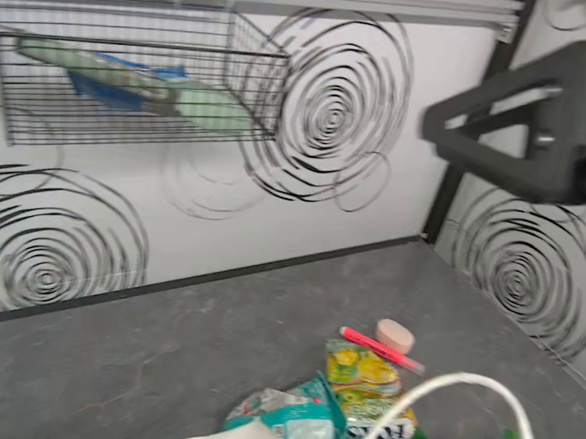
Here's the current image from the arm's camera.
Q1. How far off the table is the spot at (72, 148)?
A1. about 20.2 cm

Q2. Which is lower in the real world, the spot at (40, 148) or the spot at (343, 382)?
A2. the spot at (343, 382)

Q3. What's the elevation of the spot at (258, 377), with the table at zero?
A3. about 0.0 cm

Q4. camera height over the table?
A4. about 50.4 cm

